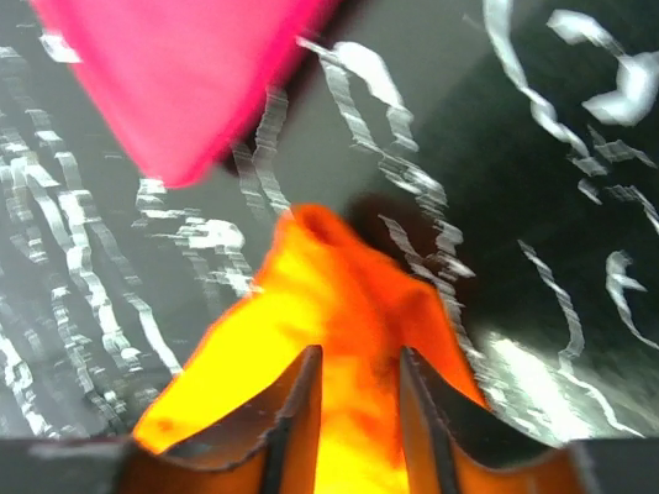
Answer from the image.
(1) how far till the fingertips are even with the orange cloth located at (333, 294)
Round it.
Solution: ~1 in
